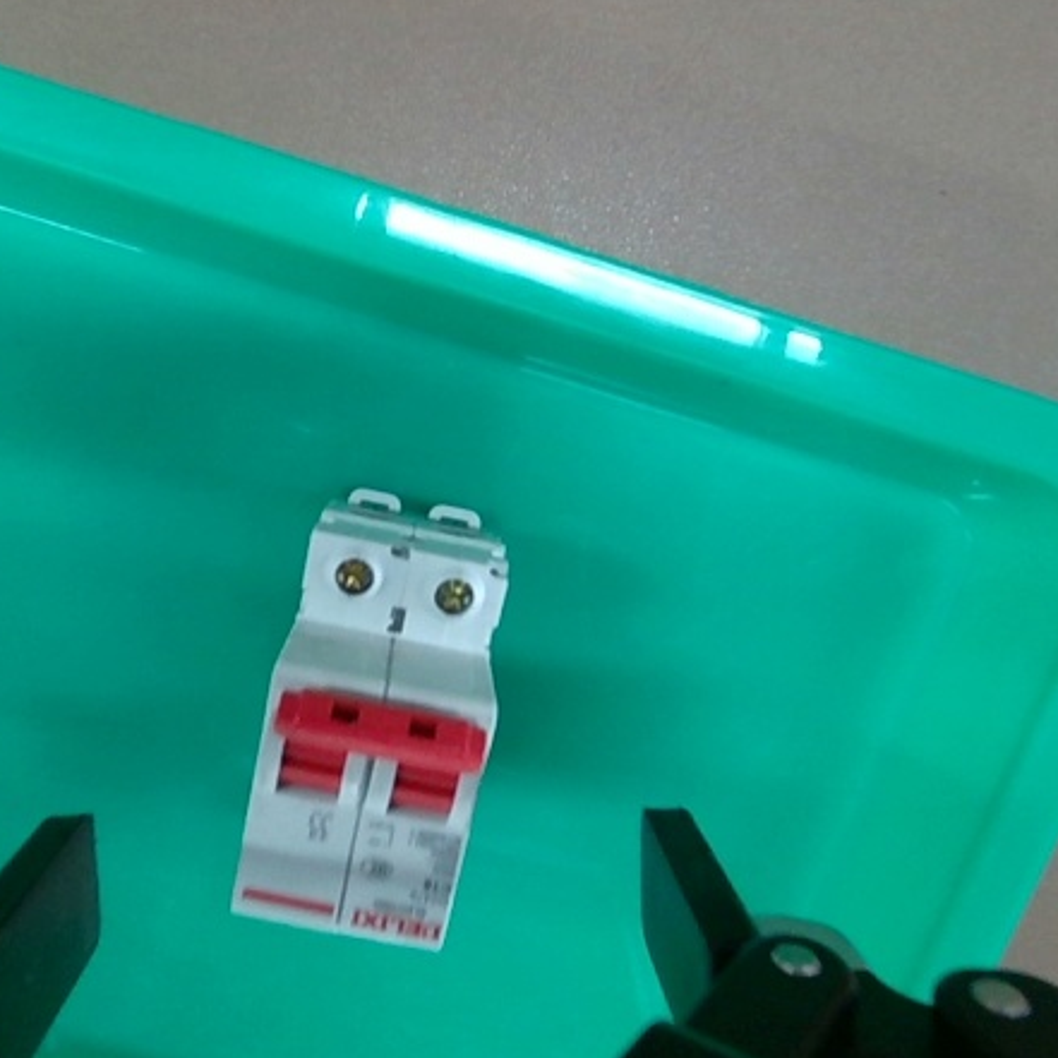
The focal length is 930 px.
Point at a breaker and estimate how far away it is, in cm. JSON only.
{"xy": [380, 716], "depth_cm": 14.7}
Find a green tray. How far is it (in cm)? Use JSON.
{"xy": [32, 361], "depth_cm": 19.5}
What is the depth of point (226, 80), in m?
0.185
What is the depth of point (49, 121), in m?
0.160
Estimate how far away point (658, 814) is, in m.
0.144
